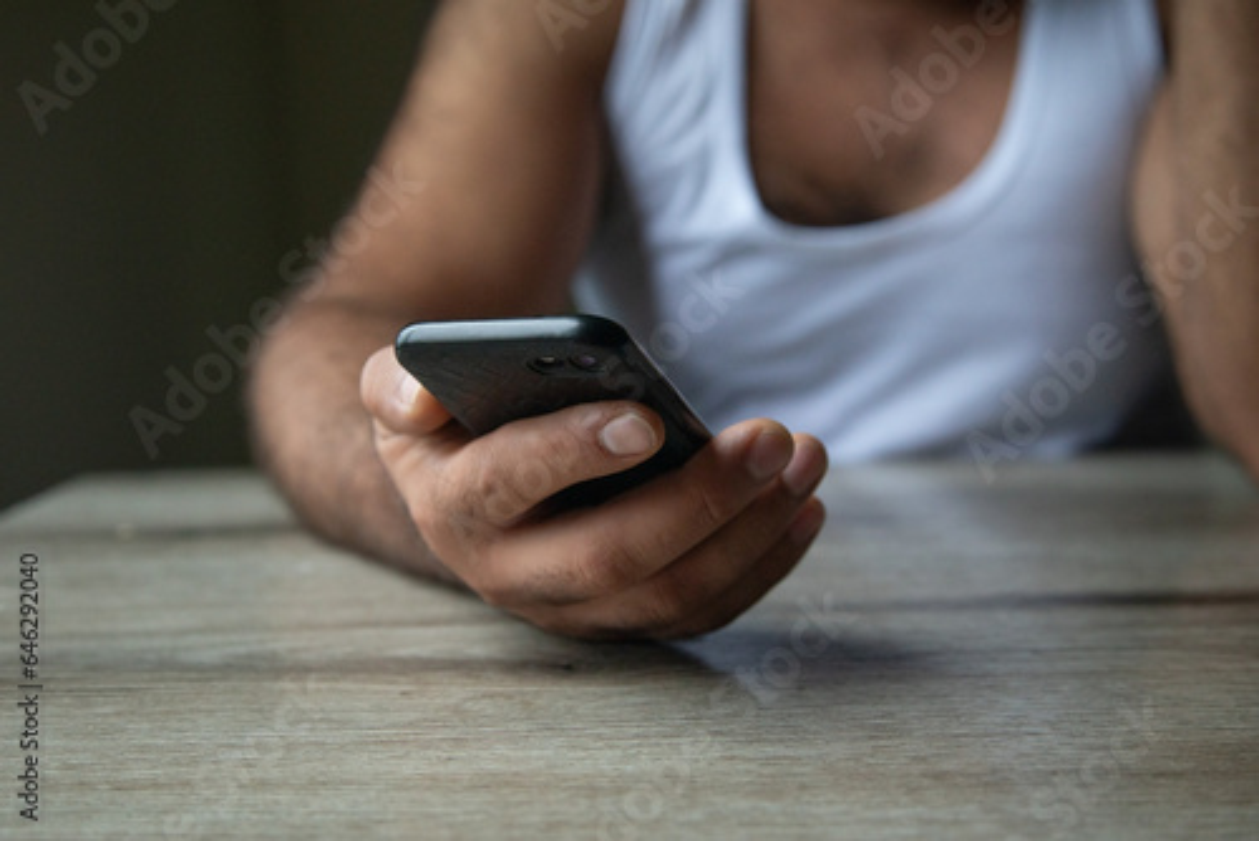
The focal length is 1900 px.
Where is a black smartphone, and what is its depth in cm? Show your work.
Pixel: (550, 381)
Opposite edges: (399, 336), (711, 436)
Apparent span = sqrt((711 - 399)^2 + (436 - 336)^2) = 328 px
Physical span: about 9.5 cm
Distance from the camera = focal length * physical span / apparent span = 1900 * 9.5 / 328 = 55.0 cm
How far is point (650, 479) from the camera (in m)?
0.600
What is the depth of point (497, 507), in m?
0.603
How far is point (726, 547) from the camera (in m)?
0.613
